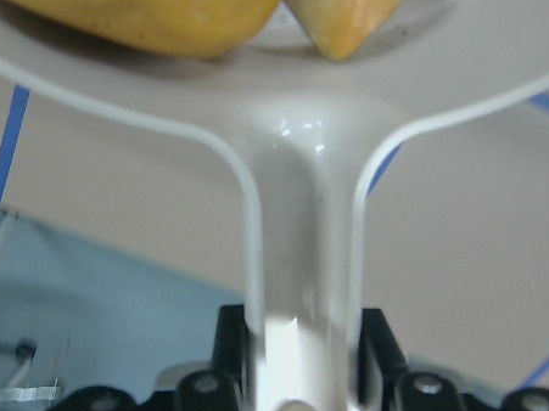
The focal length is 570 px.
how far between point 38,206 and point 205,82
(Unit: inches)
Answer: 11.7 in
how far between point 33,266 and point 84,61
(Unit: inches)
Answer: 53.4 in
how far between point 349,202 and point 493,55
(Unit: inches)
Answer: 2.1 in
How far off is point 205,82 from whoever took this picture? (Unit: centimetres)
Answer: 15.3 cm
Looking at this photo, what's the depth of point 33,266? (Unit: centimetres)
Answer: 137.4 cm
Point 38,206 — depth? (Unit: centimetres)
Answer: 40.6 cm
